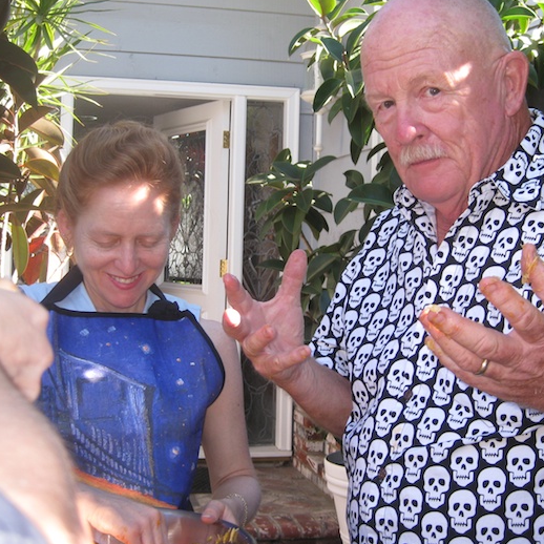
- the woman in blue apron at (137, 349) or the spot at (536, 395) nearer to camera
= spot at (536, 395)
- Between the woman in blue apron at (137, 349) and the blue apron at (130, 392), how far is it (meters)? Just the number.
= 0.06
- Less than 3 m from the camera: is that where the spot at (117, 273) is? Reply YES or NO.
= YES
- Estimate the distance from the camera to the blue apron at (130, 392). Measure in meters. Just the number.
= 1.56
